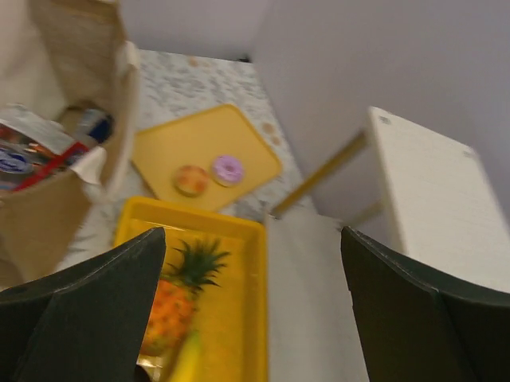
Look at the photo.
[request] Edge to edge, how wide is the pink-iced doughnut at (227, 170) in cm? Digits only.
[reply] 6.9
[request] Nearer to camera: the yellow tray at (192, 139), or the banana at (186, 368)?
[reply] banana
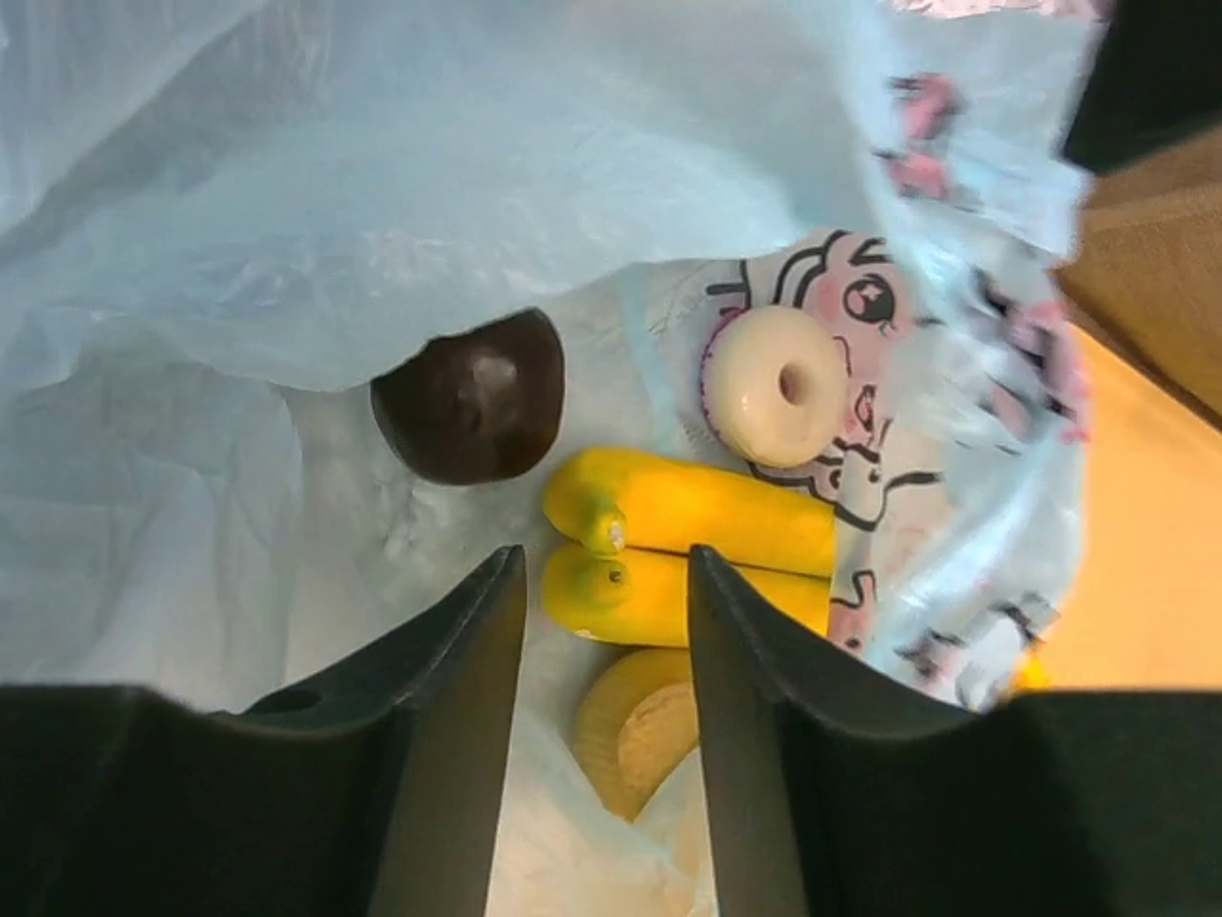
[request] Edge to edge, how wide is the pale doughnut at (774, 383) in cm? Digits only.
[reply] 6.1
